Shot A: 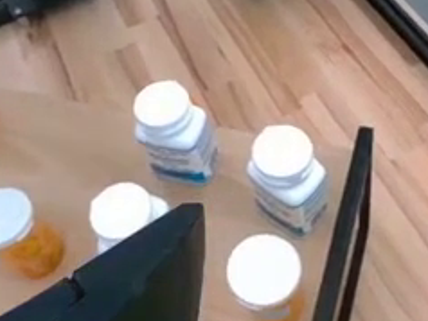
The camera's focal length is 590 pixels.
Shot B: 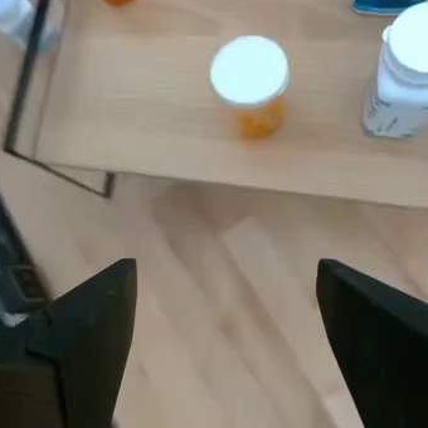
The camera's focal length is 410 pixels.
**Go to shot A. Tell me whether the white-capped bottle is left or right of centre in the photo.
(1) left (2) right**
(2) right

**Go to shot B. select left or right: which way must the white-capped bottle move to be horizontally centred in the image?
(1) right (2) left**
(1) right

